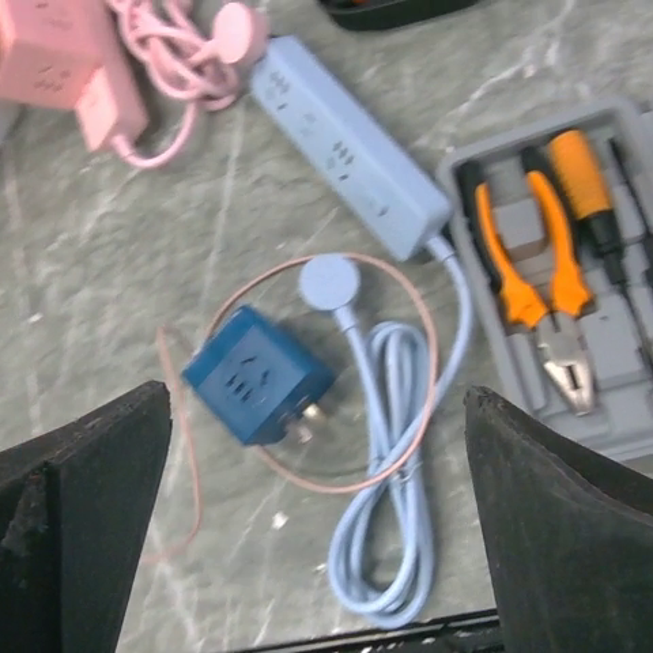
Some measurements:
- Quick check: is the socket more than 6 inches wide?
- no
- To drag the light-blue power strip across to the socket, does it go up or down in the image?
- down
